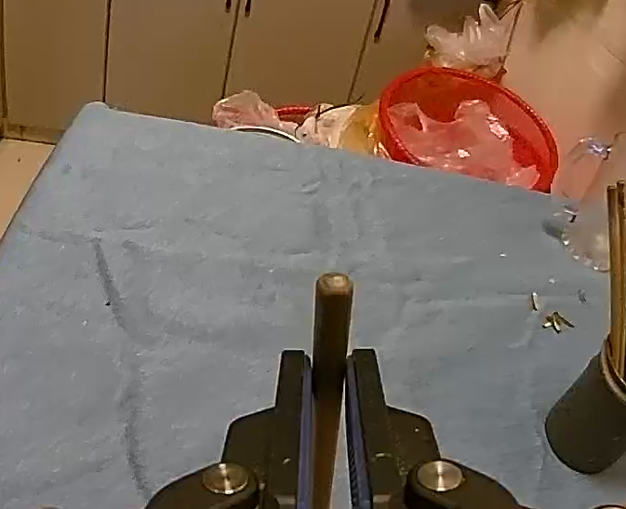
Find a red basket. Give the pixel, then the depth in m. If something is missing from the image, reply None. (464, 130), 0.848 meters
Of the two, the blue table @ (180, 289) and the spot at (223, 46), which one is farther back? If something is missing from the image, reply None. The spot at (223, 46), it's more distant.
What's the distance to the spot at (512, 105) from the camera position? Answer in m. Maybe 1.017 meters.
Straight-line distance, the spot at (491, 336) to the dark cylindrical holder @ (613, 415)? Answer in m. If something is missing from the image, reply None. I'd say 0.154 meters.
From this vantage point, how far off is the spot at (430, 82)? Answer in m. The depth is 1.012 meters.
